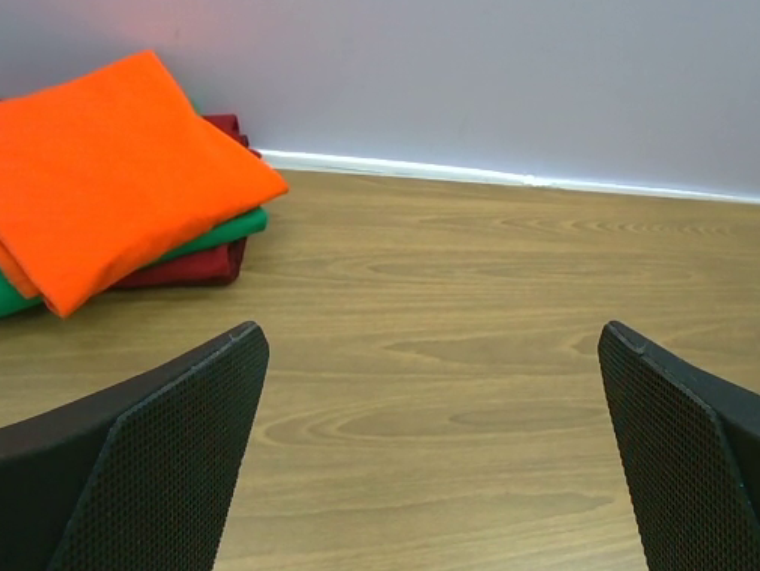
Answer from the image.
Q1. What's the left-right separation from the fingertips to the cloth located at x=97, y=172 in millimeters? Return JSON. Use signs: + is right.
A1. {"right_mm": -278}

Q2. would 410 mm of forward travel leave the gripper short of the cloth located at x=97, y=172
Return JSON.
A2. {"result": false}

